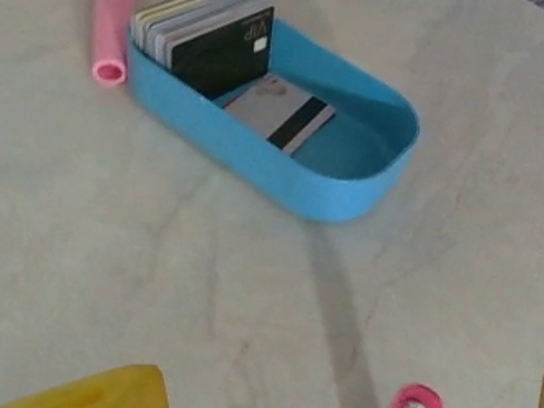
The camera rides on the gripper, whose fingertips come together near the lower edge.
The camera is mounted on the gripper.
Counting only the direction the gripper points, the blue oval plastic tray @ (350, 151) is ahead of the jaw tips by 318 millimeters.
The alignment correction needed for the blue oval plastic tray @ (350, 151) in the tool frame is 2 millimeters to the right and 114 millimeters down.
